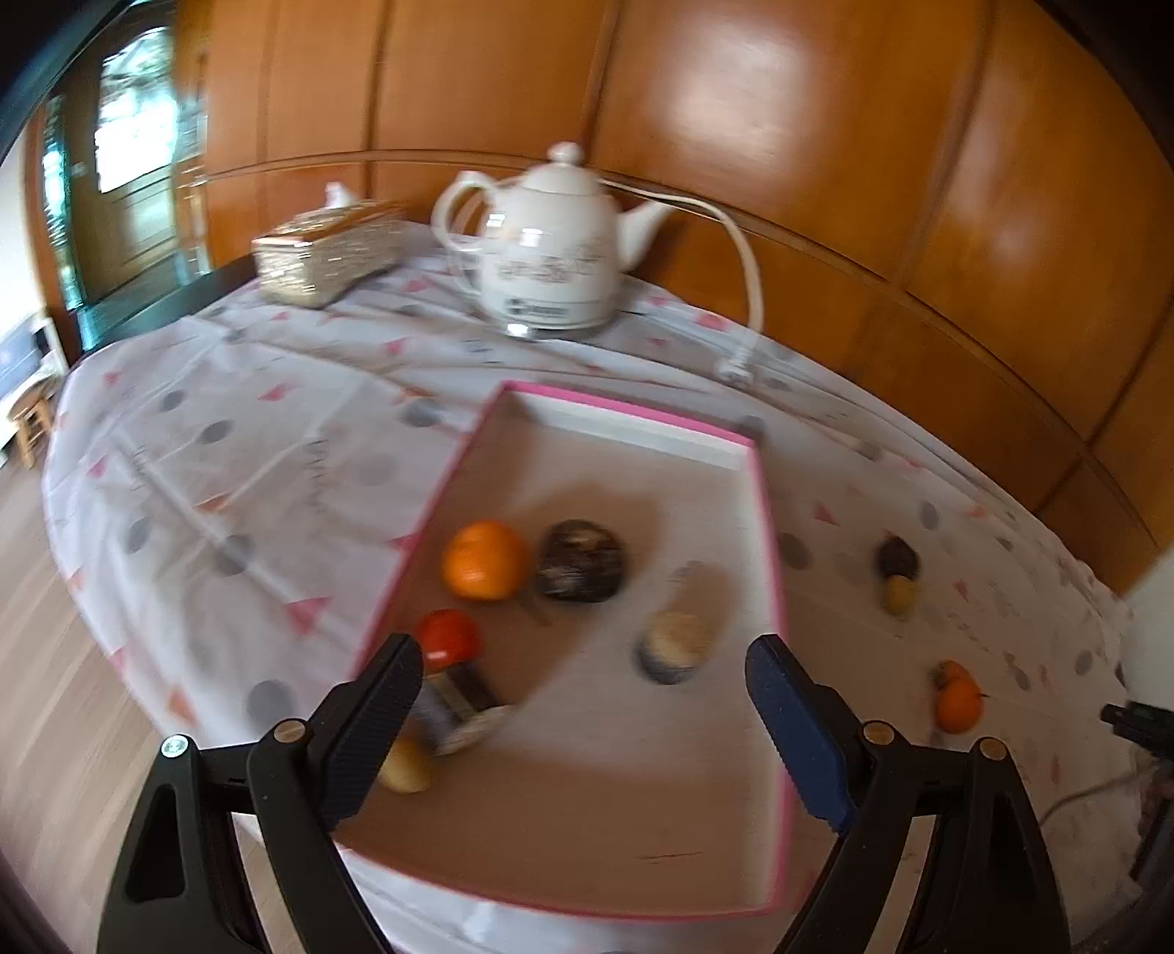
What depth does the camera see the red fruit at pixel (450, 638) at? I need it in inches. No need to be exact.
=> 7 in
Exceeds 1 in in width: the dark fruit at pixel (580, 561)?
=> Yep
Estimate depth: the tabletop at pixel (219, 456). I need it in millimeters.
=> 256 mm
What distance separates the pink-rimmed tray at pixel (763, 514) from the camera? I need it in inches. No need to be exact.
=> 10 in
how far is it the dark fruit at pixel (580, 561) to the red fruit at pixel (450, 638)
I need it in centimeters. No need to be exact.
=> 7 cm
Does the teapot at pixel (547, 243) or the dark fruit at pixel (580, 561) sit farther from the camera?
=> The teapot
